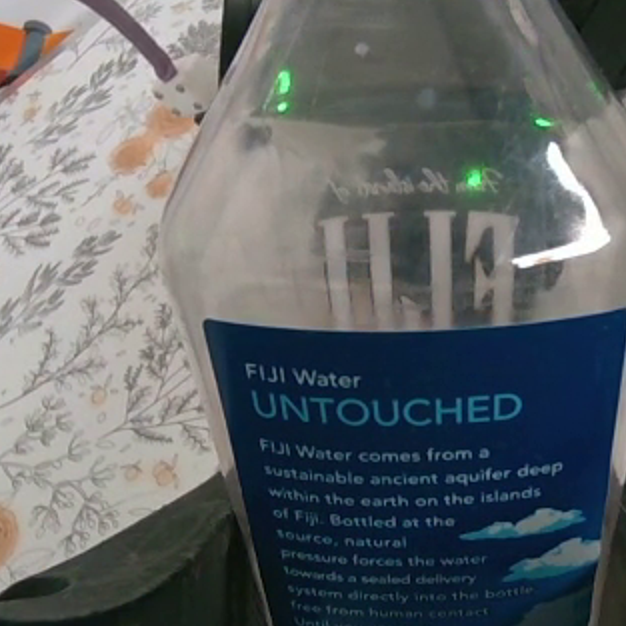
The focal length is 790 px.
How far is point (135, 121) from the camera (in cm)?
53.8
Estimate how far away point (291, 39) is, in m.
0.075
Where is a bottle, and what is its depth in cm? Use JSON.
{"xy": [419, 227], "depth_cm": 7.0}
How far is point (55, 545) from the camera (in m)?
0.421
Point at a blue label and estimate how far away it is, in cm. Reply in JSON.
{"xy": [427, 471], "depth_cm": 7.9}
